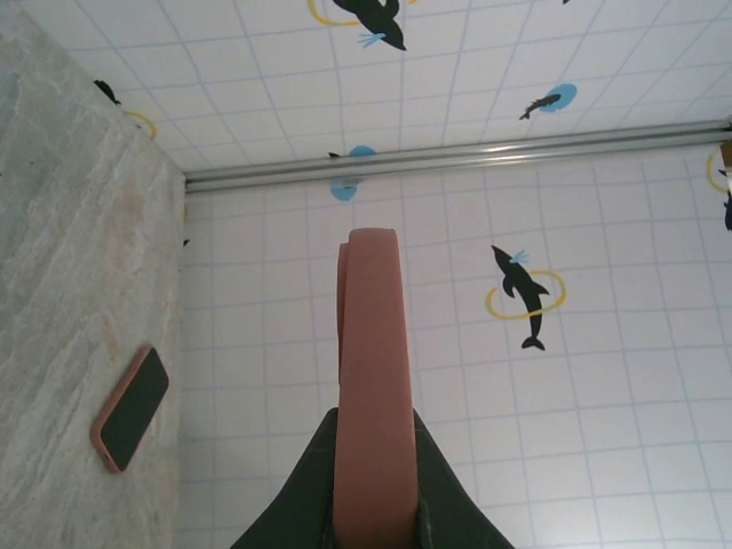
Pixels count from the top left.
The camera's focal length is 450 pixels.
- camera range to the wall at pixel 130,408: 52.2 cm
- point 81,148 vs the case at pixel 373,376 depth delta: 41.4 cm
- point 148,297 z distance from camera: 60.3 cm
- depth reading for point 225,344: 76.0 cm
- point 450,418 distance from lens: 71.7 cm
